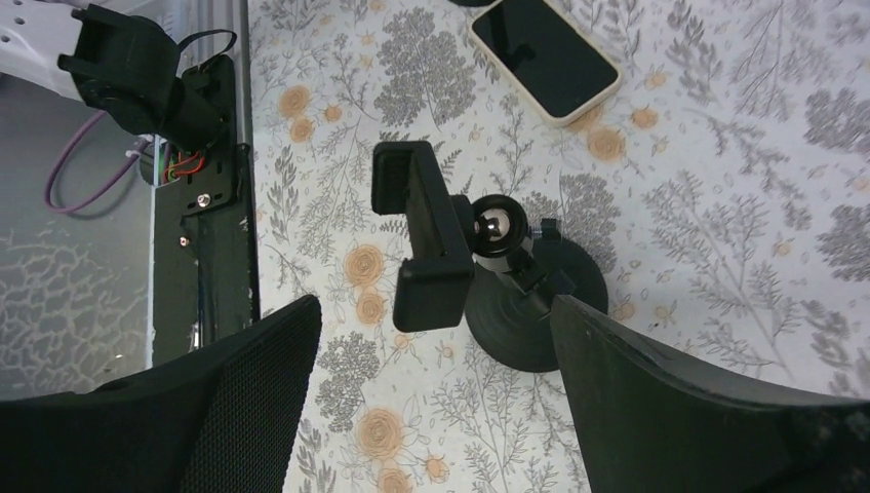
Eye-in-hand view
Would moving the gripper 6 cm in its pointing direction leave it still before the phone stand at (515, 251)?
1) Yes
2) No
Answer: 2) No
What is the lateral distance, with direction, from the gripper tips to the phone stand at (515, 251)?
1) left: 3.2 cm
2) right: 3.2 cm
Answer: 2) right: 3.2 cm
